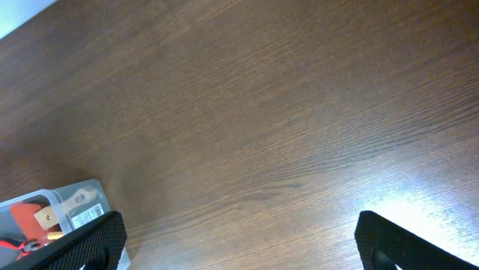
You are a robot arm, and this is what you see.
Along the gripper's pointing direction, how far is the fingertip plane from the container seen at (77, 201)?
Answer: about 20.1 cm
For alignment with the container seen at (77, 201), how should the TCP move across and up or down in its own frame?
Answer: left 23.1 cm, down 16.0 cm
